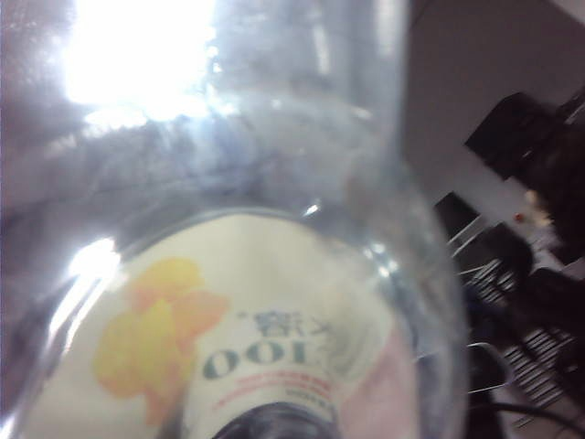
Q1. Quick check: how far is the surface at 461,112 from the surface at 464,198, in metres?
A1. 0.660 metres

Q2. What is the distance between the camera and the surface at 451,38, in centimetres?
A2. 287.2 centimetres

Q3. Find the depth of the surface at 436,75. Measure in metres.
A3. 2.961 metres

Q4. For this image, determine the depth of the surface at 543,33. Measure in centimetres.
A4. 276.2 centimetres

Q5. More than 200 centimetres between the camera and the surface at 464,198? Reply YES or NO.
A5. YES

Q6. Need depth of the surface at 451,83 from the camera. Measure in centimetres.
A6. 296.7 centimetres

